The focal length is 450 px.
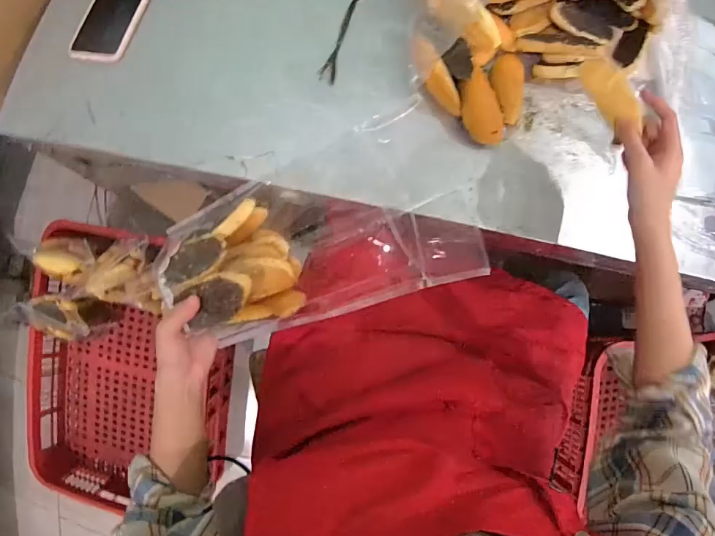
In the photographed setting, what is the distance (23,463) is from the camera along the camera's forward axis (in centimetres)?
96.3

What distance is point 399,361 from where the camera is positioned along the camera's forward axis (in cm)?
47.7

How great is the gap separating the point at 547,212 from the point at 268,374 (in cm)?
36.1

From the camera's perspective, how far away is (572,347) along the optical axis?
1.842 feet

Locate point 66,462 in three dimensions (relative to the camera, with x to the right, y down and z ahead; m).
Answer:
(-0.679, 0.474, 0.823)

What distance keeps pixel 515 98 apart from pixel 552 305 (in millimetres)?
297

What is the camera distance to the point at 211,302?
38.5 centimetres

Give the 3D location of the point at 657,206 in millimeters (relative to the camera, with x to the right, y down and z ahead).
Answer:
(261, -48, 327)

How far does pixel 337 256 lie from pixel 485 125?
0.701ft

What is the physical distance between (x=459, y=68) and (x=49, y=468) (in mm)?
1096

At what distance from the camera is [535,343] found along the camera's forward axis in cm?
53.4

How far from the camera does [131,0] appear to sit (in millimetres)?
428

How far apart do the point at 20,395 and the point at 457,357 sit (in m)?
1.146

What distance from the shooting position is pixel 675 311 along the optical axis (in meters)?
0.334

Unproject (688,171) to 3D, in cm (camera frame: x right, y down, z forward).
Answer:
(43.6, -11.7, 46.4)

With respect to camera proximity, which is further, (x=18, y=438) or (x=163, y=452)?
(x=18, y=438)

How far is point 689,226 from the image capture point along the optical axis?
46.7 cm

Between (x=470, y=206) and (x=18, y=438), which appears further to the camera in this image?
(x=18, y=438)

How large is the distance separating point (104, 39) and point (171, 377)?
391 millimetres

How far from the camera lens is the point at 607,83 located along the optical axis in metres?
0.353
